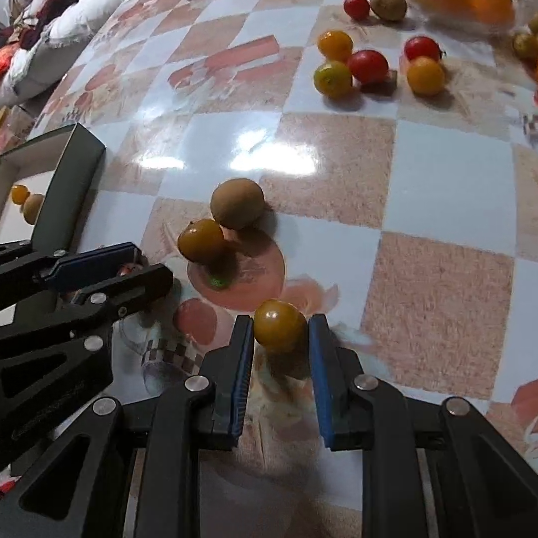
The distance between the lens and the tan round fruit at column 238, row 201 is 13.5 cm.
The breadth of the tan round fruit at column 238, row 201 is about 2.5 cm.
